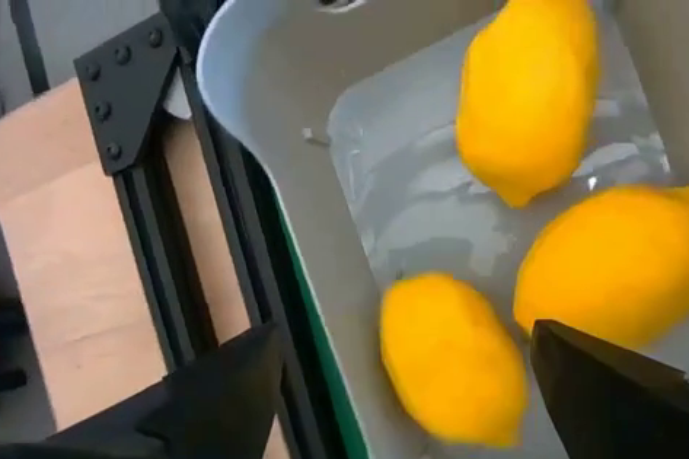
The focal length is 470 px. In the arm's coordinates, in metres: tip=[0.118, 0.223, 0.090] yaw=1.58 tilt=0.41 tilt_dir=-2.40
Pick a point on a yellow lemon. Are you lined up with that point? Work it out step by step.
Yellow lemon: pixel (452, 357)
Where the gripper would land: (439, 315)
Gap right in the picture: about 0.005 m
Gap up in the picture: about -0.014 m
Picture right, in the arm's axes = (cos(yaw), sin(yaw)) = (cos(1.58), sin(1.58)) = (-0.009, 1.000)
Picture up, in the arm's axes = (-sin(yaw), cos(yaw)) = (-1.000, -0.009)
Move = gap right * picture right + gap up * picture up = 0.005 * (-0.009, 1.000) + (-0.014) * (-1.000, -0.009) = (0.014, 0.005) m
Target = tip + move = (0.118, 0.223) + (0.014, 0.005) = (0.132, 0.228) m
Distance to move = sqrt(0.014^2 + 0.005^2) = 0.015 m
Lined up (within 0.02 m)? 0.015 < 0.02, so yes
